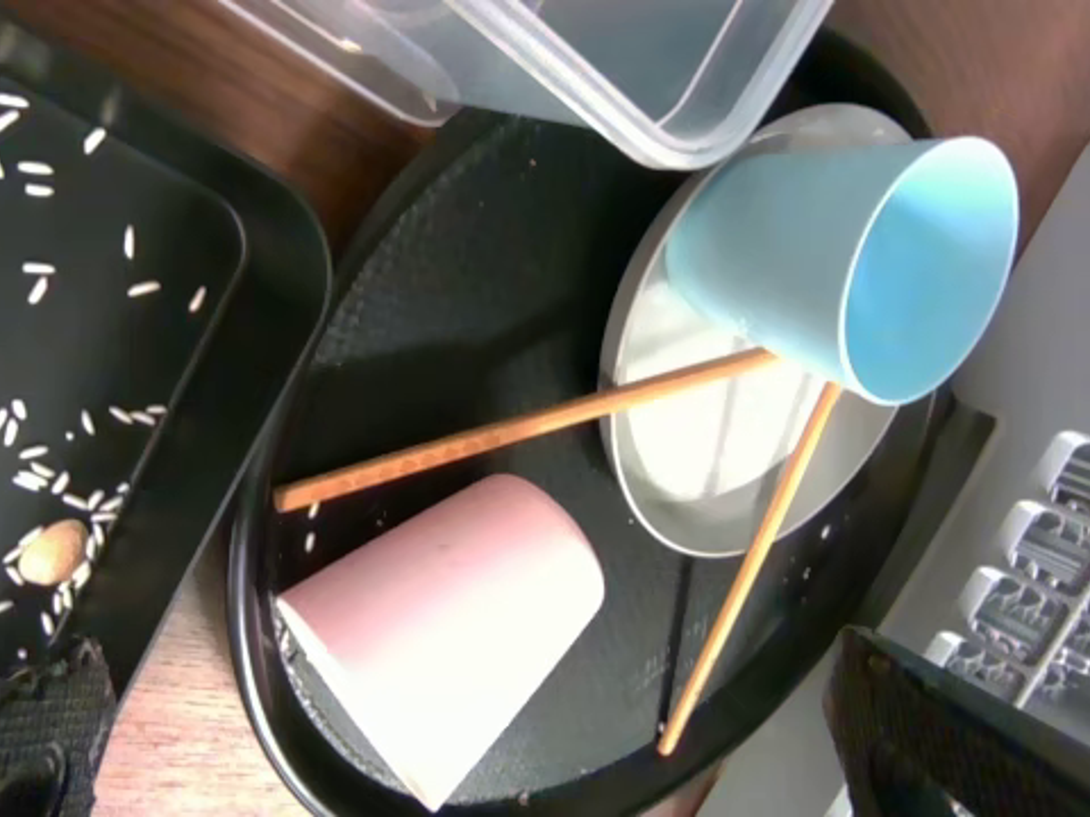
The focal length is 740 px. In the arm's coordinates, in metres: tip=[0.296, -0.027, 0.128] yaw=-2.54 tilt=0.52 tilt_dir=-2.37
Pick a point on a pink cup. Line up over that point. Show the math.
Pink cup: pixel (437, 613)
Going straight down, the gripper lands at: (266, 417)
Offset right in the picture ≈ 0.038 m
Offset up in the picture ≈ -0.061 m
Picture right, in the arm's axes = (cos(yaw), sin(yaw)) = (cos(-2.54), sin(-2.54)) = (-0.824, -0.566)
Picture up, in the arm's axes = (-sin(yaw), cos(yaw)) = (0.566, -0.824)
Move = offset right · picture right + offset up · picture up = 0.038 · (-0.824, -0.566) + (-0.061) · (0.566, -0.824) = (-0.066, 0.029) m
Goal = tip + move = (0.296, -0.027) + (-0.066, 0.029) = (0.230, 0.002) m
Length of the move = √((-0.066)² + 0.029²) = 0.072 m
Already lined up (within 0.02 m)? 0.072 ≥ 0.02, so no
